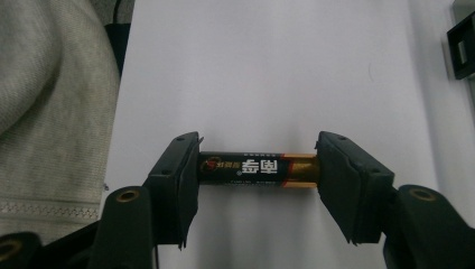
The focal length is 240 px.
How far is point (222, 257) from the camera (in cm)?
10.5
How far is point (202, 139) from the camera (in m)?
0.118
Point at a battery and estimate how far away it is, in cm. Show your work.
Pixel: (226, 168)
Opposite edges: (257, 185), (258, 154)
Size in the image = √((258 − 257)² + (185 − 154)²) = 31 px
Physical size ≈ 1.3 cm
Distance from the camera = focal length × physical size / size in the image = 240 × 1.3 / 31 = 10.1 cm
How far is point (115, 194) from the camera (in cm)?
6.3
